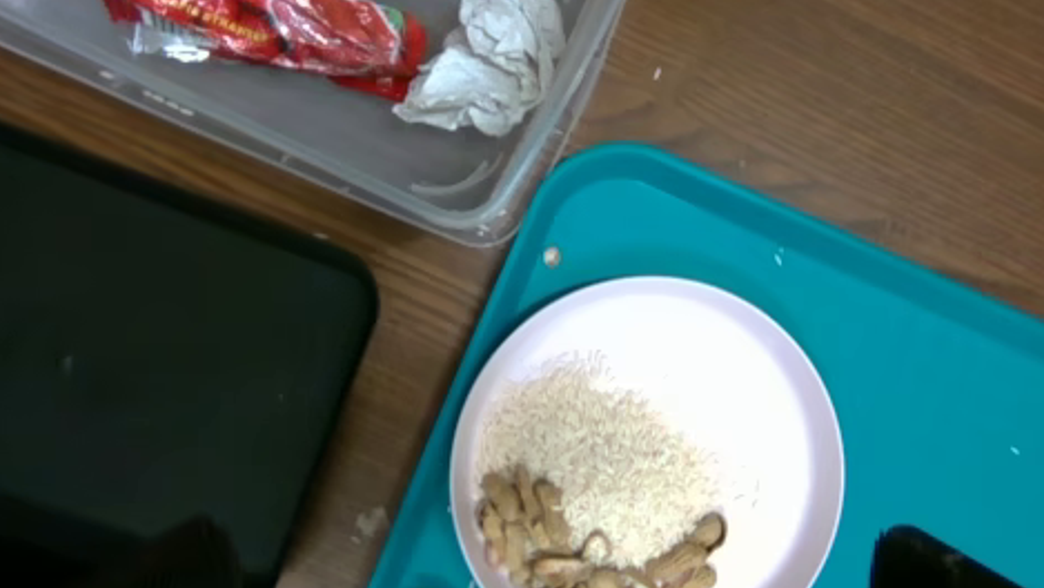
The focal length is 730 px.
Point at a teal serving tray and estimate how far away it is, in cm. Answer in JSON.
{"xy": [1027, 444], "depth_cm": 37.5}
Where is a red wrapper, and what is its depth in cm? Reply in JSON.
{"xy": [214, 3], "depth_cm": 31.0}
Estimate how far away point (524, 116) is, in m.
0.319
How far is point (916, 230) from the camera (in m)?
0.376
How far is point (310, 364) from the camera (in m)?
0.340
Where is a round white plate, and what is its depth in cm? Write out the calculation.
Position in the image: (691, 348)
Opposite edges: (452, 477), (842, 477)
Span in the image = 842 - 452 = 390 px
Actual span: about 18.5 cm
Depth = focal length * actual span / span in the image = 730 * 18.5 / 390 = 34.6 cm
